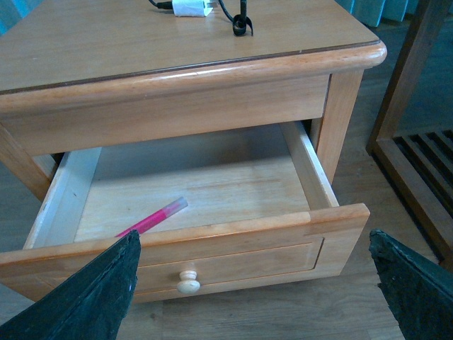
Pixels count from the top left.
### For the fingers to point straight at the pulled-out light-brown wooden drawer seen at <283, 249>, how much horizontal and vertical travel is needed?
Right: 5.0 cm / down: 14.5 cm

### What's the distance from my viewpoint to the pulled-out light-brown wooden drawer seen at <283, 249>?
Approximately 29.2 cm

